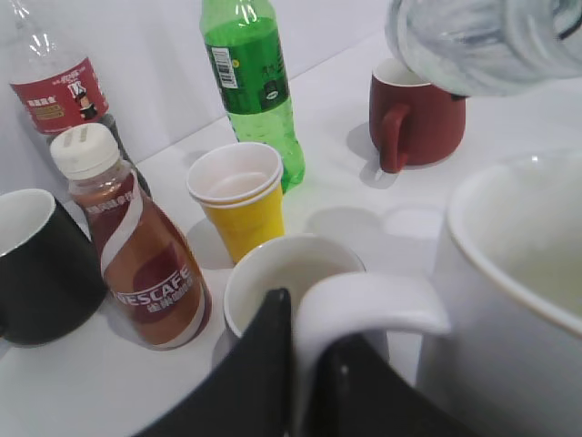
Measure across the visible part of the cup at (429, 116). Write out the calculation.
Actual span ≈ 8.7 cm
Edge pixels: (369, 116), (465, 116)
Apparent span = 465 - 369 = 96 px
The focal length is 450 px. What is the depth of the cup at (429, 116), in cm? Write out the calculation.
Depth = focal length × actual span / apparent span = 450 × 8.7 / 96 = 40.8 cm
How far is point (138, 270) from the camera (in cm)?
27.4
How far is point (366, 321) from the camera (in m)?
0.086
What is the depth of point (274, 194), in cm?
32.5
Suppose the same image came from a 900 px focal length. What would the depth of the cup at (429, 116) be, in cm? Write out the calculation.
Depth = focal length × actual span / apparent span = 900 × 8.7 / 96 = 81.6 cm
